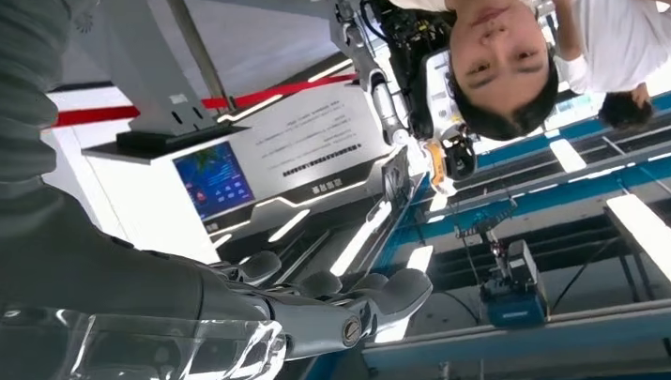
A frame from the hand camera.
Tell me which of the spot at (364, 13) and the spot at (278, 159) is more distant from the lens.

I think the spot at (278, 159).

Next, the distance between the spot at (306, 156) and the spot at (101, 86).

Approximately 4.29 m.

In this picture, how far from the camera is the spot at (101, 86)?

Depth: 3.26 m.

